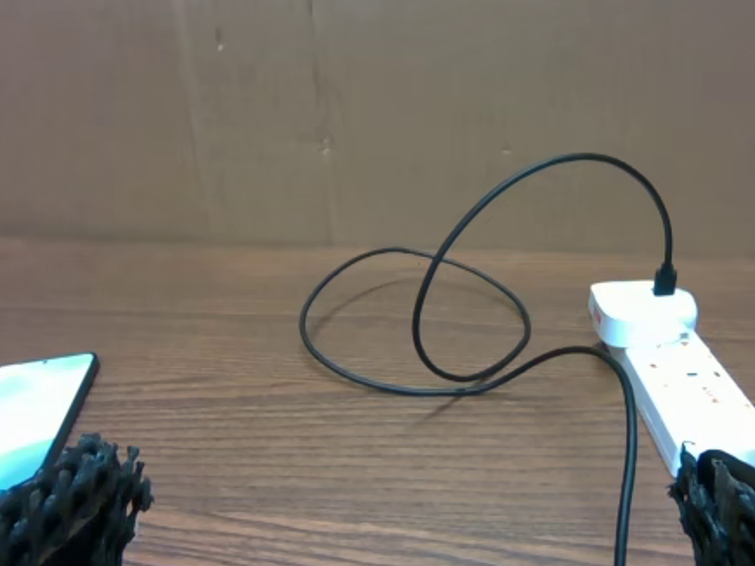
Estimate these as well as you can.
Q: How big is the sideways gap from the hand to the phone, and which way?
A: Left by 26.6 centimeters.
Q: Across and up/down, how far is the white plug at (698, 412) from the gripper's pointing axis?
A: Right by 17.1 centimeters, down by 15.1 centimeters.
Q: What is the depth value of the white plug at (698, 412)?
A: 34.5 centimeters.
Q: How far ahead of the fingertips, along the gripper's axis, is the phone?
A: 20.6 centimeters.
